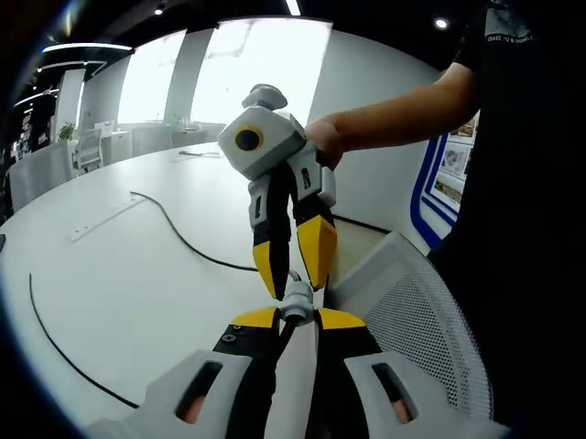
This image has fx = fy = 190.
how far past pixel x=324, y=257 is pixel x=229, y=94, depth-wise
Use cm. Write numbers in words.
two hundred thirteen centimetres
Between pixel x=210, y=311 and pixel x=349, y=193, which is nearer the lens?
pixel x=210, y=311
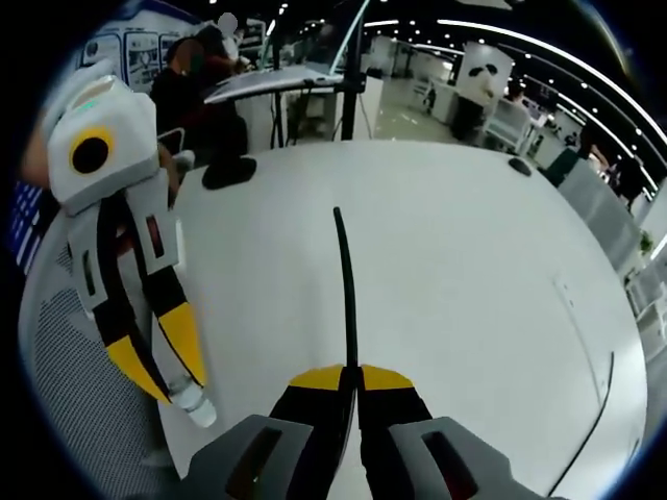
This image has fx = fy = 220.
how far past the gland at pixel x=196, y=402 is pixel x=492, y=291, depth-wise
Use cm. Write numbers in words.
fifteen centimetres
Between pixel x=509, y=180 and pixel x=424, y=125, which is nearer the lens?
pixel x=509, y=180
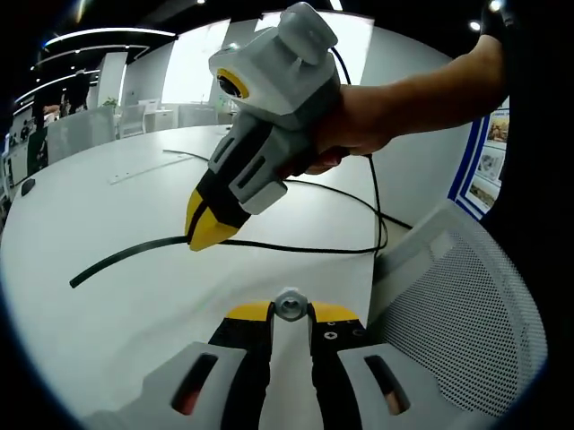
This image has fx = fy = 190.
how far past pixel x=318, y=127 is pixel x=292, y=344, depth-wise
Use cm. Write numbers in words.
four centimetres
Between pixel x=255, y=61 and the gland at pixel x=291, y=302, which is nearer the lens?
pixel x=255, y=61
